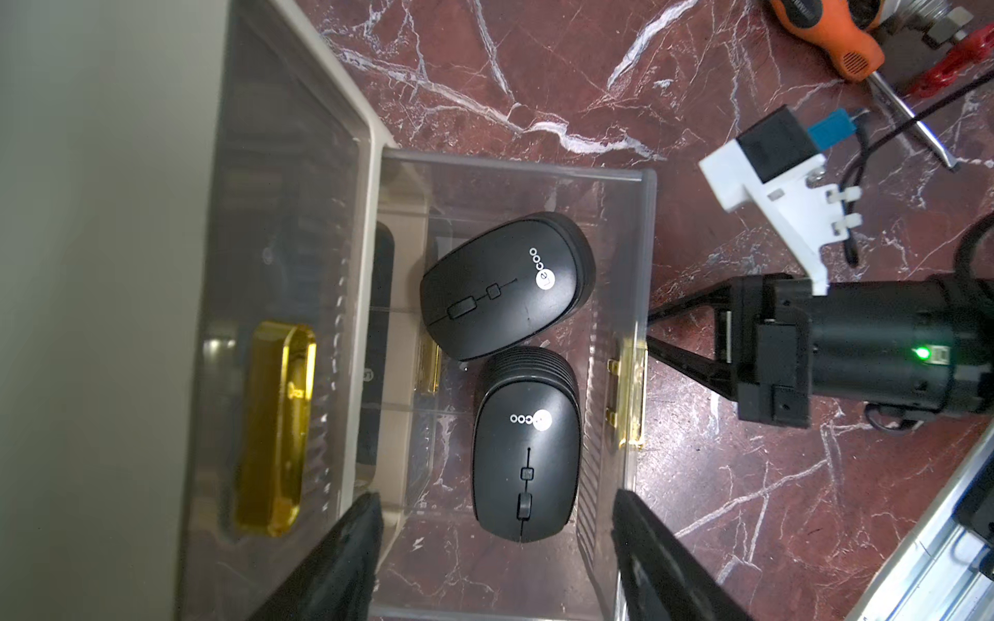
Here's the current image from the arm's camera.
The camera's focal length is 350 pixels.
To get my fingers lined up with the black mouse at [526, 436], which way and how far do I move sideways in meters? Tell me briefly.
0.015 m right.

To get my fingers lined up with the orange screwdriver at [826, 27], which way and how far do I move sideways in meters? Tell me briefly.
0.247 m right.

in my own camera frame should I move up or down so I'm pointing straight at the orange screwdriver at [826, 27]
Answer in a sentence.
The gripper should go up.

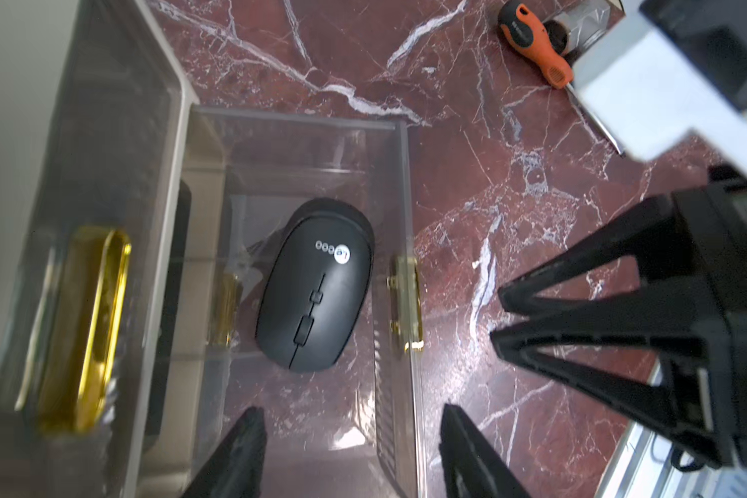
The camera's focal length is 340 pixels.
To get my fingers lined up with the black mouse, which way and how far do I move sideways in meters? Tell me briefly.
0.019 m left.

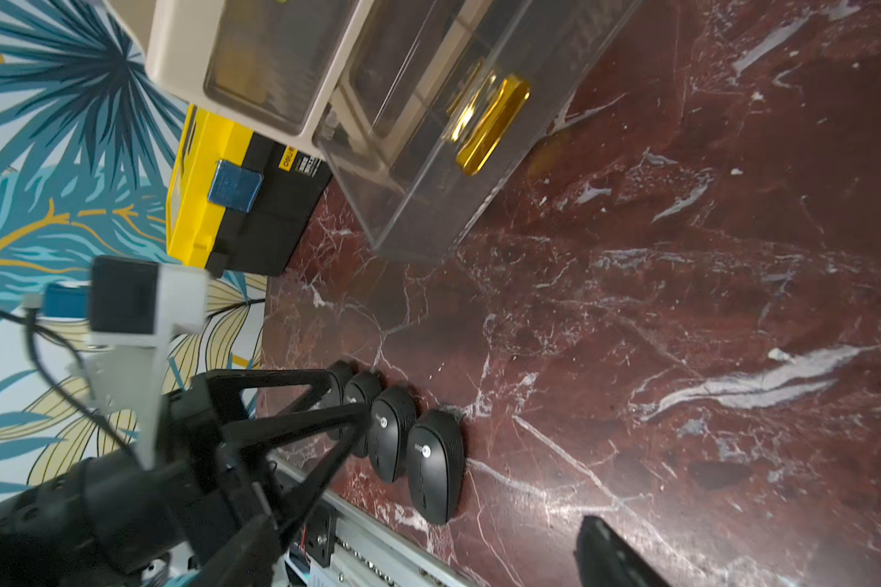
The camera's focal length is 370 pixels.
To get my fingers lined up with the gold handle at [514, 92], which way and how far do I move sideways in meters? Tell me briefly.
0.044 m right.

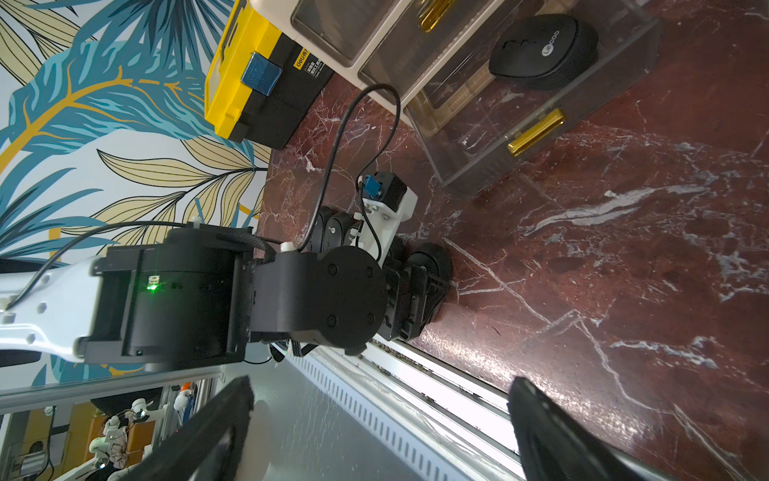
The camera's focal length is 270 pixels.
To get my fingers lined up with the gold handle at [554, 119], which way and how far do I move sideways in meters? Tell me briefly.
0.150 m right.

